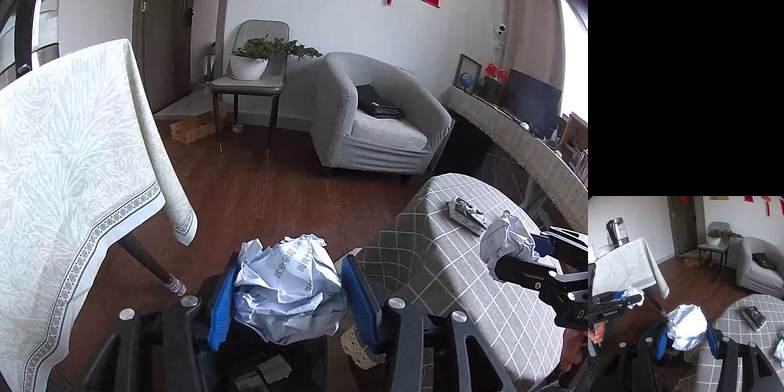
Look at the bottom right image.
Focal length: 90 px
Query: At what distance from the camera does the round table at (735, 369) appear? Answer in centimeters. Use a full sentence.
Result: Along the camera's viewing axis, the round table at (735, 369) is 3.7 centimeters out.
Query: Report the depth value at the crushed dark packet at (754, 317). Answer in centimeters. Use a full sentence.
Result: The crushed dark packet at (754, 317) sits 19.0 centimeters from the camera.
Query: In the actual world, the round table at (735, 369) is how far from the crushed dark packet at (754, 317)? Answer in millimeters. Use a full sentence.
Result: Taking depth into account, the round table at (735, 369) and the crushed dark packet at (754, 317) are 213 millimeters apart.
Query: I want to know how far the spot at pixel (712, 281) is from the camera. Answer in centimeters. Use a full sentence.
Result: The spot at pixel (712, 281) is at a depth of 124.8 centimeters.
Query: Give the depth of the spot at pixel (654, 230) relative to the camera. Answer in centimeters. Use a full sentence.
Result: In this image, the depth of the spot at pixel (654, 230) is roughly 149.7 centimeters.
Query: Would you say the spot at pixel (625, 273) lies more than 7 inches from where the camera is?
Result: yes
